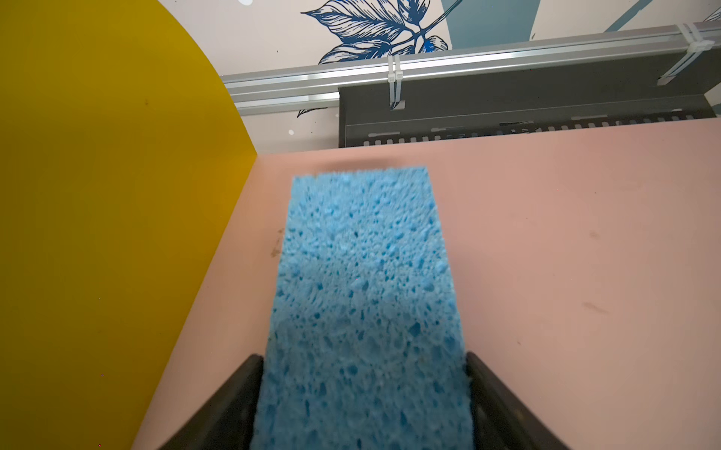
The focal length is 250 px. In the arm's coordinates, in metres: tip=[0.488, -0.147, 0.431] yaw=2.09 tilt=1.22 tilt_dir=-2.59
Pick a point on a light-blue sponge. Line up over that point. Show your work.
Light-blue sponge: pixel (362, 273)
Where the gripper would land: (359, 374)
Gap right in the picture ≈ 0.004 m
Gap up in the picture ≈ 0.031 m
Picture right, in the arm's axes = (cos(yaw), sin(yaw)) = (cos(2.09), sin(2.09)) = (-0.496, 0.868)
Picture up, in the arm's axes = (-sin(yaw), cos(yaw)) = (-0.868, -0.496)
Move = gap right * picture right + gap up * picture up = 0.004 * (-0.496, 0.868) + 0.031 * (-0.868, -0.496) = (-0.029, -0.012) m
Goal = tip + move = (0.488, -0.147) + (-0.029, -0.012) = (0.459, -0.159) m
Length of the move = sqrt((-0.029)^2 + (-0.012)^2) = 0.031 m
Lined up to begin with (within 0.02 m)? 0.031 >= 0.02, so no
